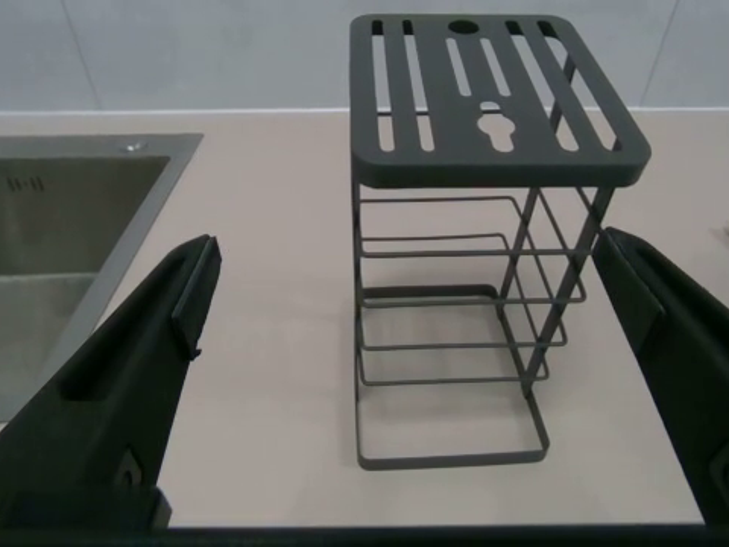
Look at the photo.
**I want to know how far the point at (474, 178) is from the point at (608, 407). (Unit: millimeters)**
225

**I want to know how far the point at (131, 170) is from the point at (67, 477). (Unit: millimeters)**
584

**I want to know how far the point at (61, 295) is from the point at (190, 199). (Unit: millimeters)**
263

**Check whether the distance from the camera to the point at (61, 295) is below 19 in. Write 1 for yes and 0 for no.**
0

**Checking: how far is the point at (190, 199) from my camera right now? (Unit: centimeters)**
51.1

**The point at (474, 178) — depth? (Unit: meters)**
0.174

